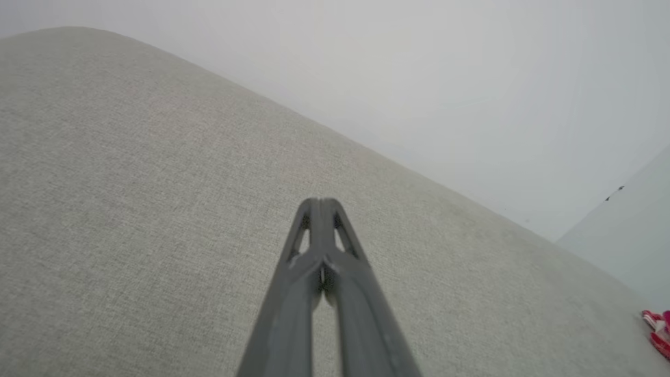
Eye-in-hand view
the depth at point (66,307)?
16.9 cm
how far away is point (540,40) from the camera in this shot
55.7 cm
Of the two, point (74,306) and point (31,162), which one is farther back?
Point (31,162)
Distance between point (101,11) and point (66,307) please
57.7 cm
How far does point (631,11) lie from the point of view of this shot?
52.2 cm
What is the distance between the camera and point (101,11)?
52.6 cm
